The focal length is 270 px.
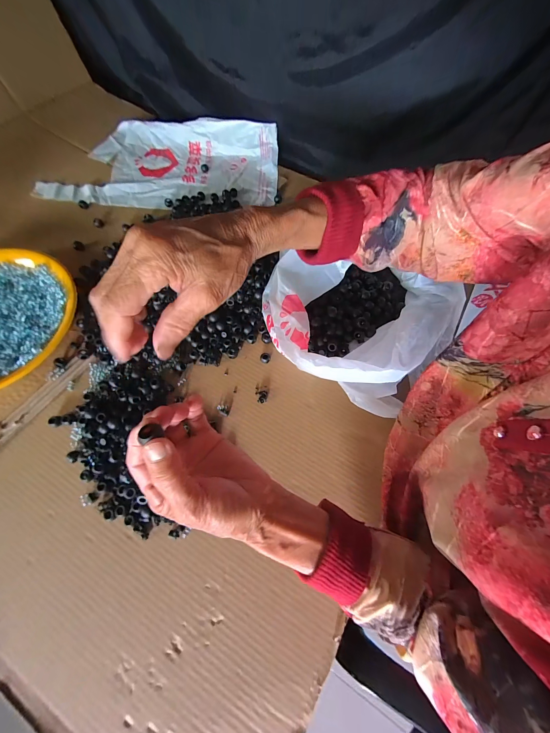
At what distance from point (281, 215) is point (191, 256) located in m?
0.080

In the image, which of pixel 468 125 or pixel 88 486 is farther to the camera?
pixel 468 125

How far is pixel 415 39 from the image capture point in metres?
0.375

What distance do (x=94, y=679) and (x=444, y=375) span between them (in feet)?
1.561

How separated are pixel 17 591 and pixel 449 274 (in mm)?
574

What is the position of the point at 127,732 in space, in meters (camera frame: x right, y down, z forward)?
(-0.138, 0.343, 0.252)

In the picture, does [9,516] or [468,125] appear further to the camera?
[468,125]

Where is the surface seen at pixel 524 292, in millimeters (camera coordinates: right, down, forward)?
(198, -59, 214)

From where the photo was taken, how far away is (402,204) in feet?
0.796

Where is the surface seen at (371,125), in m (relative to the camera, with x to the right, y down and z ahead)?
(0.169, -0.423, 0.472)

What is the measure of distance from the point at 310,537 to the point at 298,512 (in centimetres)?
2.0

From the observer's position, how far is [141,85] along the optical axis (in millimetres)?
621

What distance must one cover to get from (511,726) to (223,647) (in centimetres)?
24.6

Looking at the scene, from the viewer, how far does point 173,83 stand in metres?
0.605

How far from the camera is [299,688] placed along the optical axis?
0.871ft

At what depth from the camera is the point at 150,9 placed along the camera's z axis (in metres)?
0.503

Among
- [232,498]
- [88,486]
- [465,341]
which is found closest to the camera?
[232,498]

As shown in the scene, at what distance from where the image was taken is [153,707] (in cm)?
25.9

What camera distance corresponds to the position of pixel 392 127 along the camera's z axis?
45.7cm

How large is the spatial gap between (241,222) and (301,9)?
55.6 cm

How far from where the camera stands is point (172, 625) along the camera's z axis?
0.932 ft

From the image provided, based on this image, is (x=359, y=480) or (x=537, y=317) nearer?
(x=537, y=317)

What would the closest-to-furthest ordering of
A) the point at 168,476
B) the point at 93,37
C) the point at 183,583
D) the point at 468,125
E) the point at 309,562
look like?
the point at 168,476
the point at 309,562
the point at 183,583
the point at 468,125
the point at 93,37
